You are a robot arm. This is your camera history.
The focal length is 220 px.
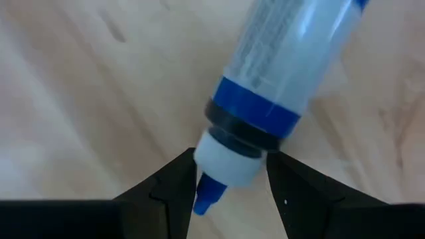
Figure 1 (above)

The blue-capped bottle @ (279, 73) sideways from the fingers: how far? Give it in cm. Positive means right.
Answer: 1.2
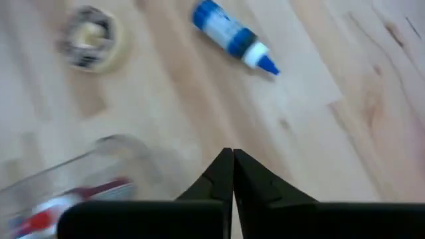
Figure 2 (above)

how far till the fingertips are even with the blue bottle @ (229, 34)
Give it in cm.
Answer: 16.1
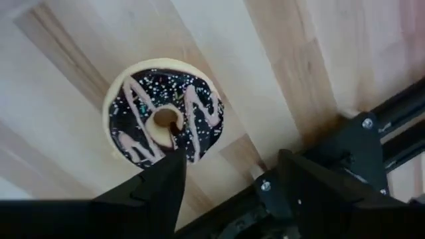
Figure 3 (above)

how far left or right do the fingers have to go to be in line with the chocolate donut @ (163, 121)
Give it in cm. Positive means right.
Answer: -4.5
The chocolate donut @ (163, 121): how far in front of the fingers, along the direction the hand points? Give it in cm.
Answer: 4.7
